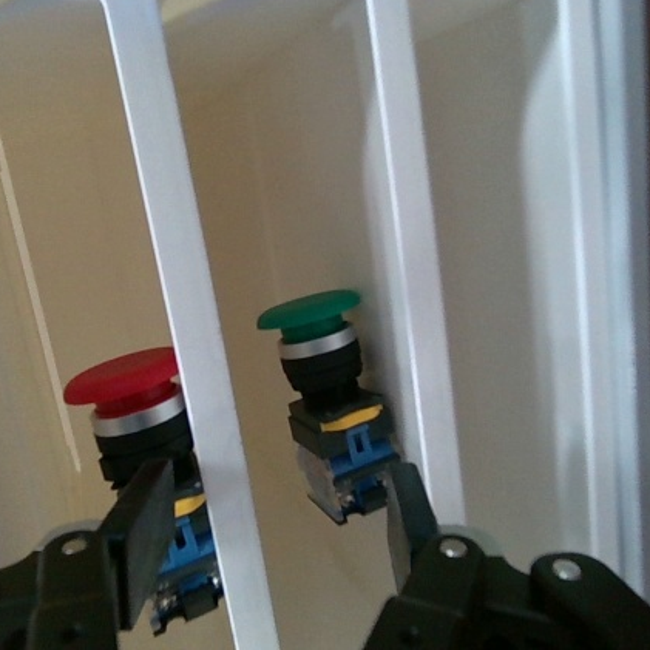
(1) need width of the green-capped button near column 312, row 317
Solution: 0.015 meters
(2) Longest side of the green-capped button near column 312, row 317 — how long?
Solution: 0.033 meters
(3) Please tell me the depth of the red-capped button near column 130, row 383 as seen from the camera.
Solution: 0.173 meters
